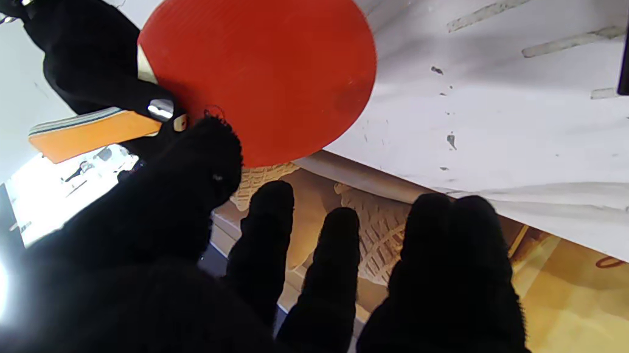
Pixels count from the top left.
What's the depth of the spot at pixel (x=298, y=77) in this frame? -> Approximately 229 mm.
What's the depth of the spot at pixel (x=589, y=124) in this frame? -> Approximately 275 mm.
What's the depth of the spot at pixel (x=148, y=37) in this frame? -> Approximately 193 mm.
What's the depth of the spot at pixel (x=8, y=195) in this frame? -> Approximately 4098 mm.
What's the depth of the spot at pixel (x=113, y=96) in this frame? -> Approximately 201 mm.
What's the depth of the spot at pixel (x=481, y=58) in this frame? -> Approximately 288 mm.
